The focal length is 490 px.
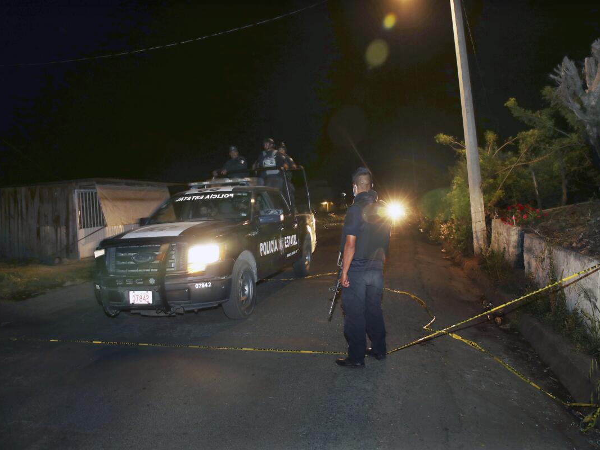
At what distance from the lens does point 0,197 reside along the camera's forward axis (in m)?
14.9

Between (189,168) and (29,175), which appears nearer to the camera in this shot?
(29,175)

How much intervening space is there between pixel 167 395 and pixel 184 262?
217 cm

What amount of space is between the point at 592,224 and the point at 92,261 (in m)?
12.2

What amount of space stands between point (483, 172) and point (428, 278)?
14.7ft

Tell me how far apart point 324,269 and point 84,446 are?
8046mm

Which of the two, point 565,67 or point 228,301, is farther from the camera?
point 565,67

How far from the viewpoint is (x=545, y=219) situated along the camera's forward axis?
9542 mm

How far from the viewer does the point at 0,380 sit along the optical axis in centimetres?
493

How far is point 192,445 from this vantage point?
3520mm

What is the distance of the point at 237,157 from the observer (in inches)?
474

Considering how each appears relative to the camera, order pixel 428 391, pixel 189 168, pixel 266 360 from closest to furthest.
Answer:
pixel 428 391, pixel 266 360, pixel 189 168

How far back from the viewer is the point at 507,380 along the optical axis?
185 inches

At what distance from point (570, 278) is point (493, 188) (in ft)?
26.2

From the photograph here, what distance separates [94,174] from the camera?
70.0ft

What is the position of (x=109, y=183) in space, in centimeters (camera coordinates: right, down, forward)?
(-576, -127, 1489)

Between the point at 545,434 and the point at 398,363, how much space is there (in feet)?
5.55

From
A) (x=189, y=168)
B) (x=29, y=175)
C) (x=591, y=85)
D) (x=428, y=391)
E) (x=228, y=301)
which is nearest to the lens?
(x=428, y=391)

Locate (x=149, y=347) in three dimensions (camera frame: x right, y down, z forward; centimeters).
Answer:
(-178, 145, 579)

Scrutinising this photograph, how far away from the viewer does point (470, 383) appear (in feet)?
15.0

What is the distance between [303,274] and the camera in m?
10.3

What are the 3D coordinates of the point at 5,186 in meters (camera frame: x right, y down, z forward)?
(-8.93, -1.17, 14.95)
